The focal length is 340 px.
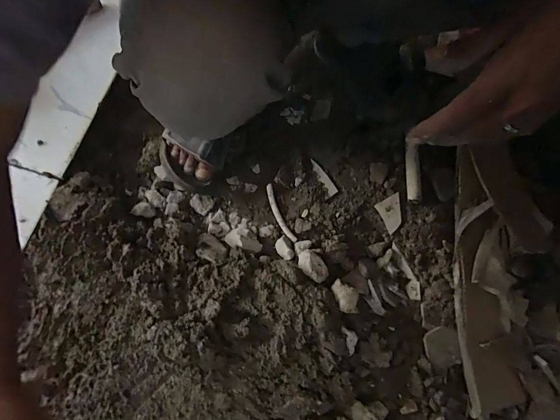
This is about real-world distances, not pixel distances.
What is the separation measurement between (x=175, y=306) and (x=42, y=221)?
0.814 ft

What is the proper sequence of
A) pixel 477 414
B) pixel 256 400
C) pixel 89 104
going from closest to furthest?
1. pixel 256 400
2. pixel 477 414
3. pixel 89 104

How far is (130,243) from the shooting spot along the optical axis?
0.51 meters

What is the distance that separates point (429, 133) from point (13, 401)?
441 mm

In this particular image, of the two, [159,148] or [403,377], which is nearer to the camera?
[403,377]

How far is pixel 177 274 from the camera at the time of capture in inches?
19.71

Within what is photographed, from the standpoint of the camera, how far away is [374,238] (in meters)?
0.58

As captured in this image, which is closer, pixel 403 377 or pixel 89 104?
pixel 403 377

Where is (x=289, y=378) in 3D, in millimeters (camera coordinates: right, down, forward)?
(13, 232, 464)

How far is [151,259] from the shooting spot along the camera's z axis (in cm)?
52.0

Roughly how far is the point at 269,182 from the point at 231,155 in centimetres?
8.5

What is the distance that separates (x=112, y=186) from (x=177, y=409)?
1.191 feet

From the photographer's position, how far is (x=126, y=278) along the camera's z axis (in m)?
0.49

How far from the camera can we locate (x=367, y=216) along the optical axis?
57.9 centimetres

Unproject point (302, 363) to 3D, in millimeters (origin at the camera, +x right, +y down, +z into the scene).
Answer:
(32, 217, 474)

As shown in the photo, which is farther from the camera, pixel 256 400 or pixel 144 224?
pixel 144 224

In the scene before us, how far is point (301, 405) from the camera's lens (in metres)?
0.46

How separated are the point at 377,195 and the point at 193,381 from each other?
0.40 metres

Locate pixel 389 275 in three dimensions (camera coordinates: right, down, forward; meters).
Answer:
(0.188, 0.112, 0.578)

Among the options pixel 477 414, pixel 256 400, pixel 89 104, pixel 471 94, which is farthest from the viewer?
pixel 89 104

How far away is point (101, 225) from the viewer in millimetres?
523

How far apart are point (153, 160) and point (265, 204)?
0.685 ft

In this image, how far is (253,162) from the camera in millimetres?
611
